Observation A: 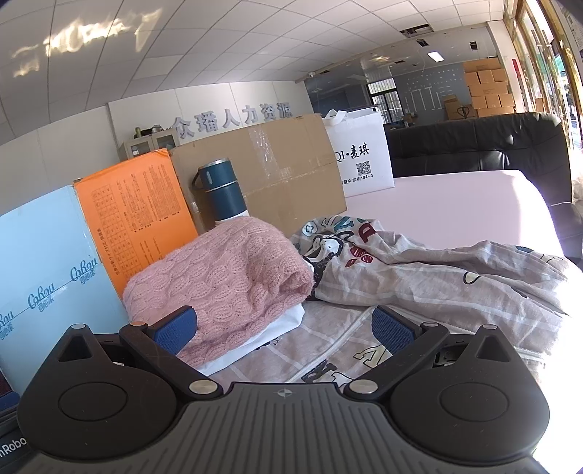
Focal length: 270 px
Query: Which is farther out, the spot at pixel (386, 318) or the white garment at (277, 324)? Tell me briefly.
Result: The white garment at (277, 324) is further away.
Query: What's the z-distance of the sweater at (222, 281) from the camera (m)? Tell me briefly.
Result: That's 0.290m.
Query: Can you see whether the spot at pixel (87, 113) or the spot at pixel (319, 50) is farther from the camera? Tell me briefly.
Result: I think the spot at pixel (319, 50).
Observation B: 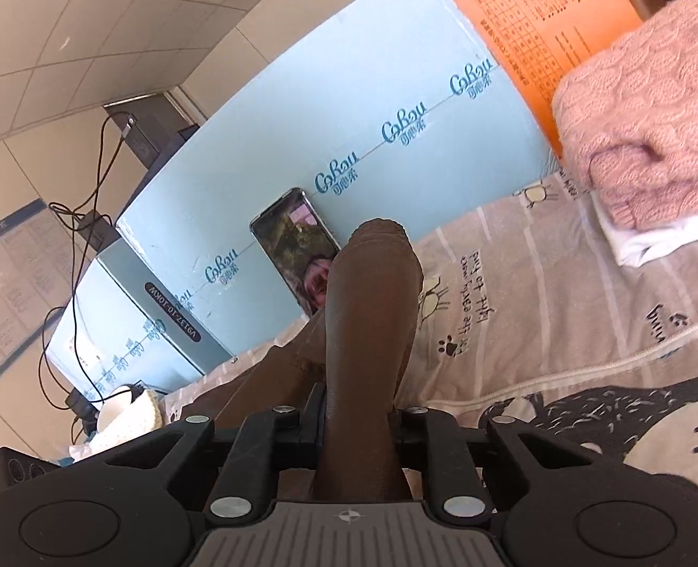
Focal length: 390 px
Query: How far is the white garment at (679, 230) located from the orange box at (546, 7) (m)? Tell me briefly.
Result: 0.321m or so.
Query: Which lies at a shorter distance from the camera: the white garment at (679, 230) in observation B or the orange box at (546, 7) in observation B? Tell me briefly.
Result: The white garment sits closer.
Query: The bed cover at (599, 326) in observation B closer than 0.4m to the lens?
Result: Yes
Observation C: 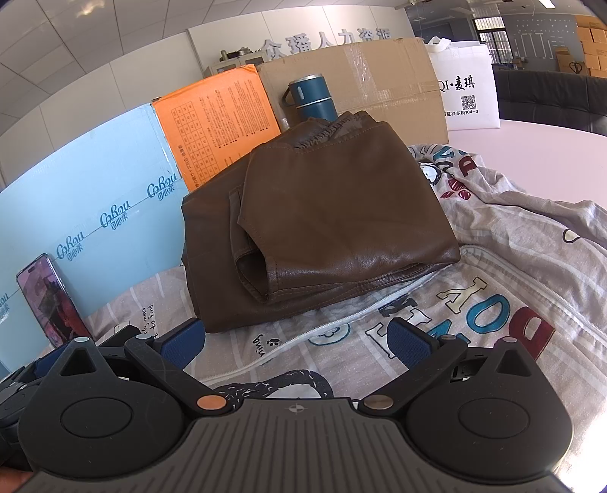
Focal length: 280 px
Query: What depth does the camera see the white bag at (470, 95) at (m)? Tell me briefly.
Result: The depth is 0.587m.
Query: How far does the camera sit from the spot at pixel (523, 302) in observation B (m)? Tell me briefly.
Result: 0.256m.
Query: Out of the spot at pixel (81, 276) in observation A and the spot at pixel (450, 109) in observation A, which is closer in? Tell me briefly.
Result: Looks like the spot at pixel (81, 276) in observation A.
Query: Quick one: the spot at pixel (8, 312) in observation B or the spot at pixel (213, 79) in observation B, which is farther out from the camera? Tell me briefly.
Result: the spot at pixel (213, 79) in observation B
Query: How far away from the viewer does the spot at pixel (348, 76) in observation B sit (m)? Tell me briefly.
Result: I'd estimate 0.365m.
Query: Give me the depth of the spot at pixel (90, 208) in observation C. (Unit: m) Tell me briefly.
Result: The camera is 0.339m from the spot at pixel (90, 208) in observation C.
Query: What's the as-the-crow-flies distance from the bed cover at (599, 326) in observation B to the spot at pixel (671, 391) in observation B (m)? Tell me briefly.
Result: I'd say 0.068m.
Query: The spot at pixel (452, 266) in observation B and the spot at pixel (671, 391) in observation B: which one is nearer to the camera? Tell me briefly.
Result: Pretty sure it's the spot at pixel (671, 391) in observation B.
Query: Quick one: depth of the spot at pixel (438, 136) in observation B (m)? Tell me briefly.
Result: Around 0.382m.
